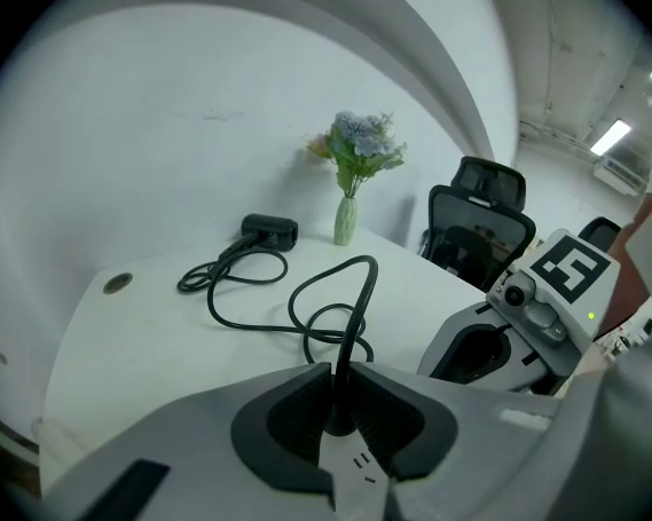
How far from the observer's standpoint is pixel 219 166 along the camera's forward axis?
343 mm

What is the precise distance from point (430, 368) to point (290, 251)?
36.5 centimetres

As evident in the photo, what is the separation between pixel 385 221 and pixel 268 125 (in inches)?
24.42

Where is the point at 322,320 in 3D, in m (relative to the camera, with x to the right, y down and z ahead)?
(-0.006, 0.082, 0.230)

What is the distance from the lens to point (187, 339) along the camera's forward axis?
0.173m

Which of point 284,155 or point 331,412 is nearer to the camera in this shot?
point 331,412

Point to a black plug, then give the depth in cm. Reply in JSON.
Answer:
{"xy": [339, 416], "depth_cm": 8.7}

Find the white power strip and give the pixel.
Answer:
(359, 471)

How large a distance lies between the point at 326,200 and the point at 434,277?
1.295 feet

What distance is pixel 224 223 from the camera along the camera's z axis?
0.404 m

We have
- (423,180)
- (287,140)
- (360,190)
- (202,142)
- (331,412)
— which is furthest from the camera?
(423,180)

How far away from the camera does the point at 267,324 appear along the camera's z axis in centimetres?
21.4

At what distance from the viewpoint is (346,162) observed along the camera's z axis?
362 mm

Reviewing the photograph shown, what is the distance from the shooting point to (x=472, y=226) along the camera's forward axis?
2.099ft

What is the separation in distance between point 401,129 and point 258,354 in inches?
33.93

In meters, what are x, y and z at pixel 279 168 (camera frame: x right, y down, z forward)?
(-0.124, -0.239, 0.424)

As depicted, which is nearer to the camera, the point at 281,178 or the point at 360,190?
the point at 281,178

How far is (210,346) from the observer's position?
0.563 ft

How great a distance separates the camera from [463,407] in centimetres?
3.6
